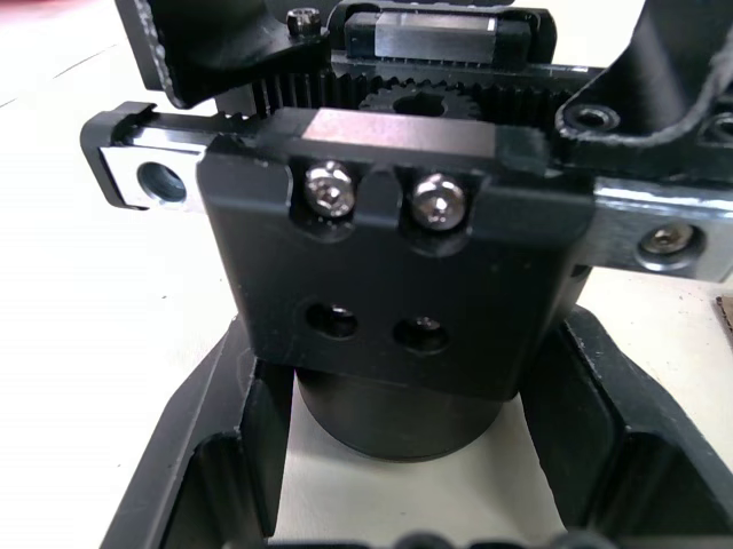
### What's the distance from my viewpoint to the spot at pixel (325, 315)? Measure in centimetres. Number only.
6.0

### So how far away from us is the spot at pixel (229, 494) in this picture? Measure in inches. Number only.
2.4

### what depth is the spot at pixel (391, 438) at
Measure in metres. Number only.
0.081

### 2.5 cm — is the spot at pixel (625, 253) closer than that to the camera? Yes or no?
No

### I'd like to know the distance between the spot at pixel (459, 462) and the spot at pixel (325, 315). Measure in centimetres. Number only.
4.9

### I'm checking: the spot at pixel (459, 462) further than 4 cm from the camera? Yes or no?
Yes

